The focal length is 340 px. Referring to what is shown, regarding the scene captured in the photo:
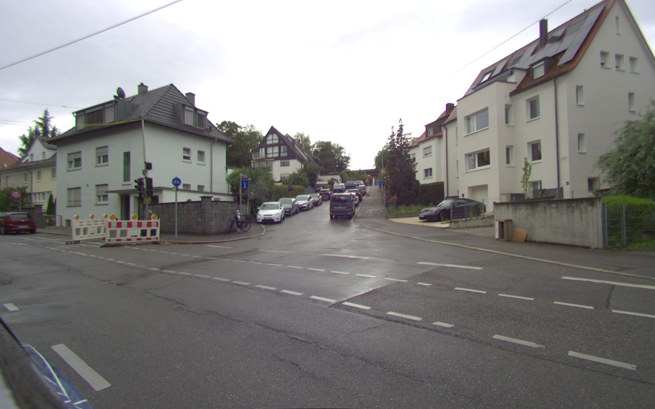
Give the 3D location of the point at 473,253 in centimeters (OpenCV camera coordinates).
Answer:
(438, 140, 986)

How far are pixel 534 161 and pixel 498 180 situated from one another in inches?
101

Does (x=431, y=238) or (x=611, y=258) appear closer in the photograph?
(x=611, y=258)

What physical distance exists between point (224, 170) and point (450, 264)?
26.2 m

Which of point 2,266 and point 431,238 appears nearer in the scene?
point 2,266

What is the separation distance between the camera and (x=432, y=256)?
9.44 metres

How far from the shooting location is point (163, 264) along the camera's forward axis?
31.8 feet

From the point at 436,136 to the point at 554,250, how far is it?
38018 mm

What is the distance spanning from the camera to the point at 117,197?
1010 inches

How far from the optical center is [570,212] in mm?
11002

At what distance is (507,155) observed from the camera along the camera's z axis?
25.2 meters

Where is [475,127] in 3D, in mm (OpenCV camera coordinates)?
(12389, -5944, 27496)

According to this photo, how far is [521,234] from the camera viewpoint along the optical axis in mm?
12836

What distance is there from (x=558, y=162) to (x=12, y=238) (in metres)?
33.6

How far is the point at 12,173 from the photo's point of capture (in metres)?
47.0

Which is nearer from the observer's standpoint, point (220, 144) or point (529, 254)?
point (529, 254)

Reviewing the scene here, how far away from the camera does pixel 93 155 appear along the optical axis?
2749 cm

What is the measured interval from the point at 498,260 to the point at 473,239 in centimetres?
535

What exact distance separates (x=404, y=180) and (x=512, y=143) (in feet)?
30.0

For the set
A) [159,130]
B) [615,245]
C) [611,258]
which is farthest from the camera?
[159,130]

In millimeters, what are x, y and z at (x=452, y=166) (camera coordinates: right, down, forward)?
(12302, -3397, 32123)

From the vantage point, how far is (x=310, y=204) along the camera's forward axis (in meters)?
37.1

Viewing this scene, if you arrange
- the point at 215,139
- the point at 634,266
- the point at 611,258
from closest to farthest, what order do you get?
the point at 634,266, the point at 611,258, the point at 215,139
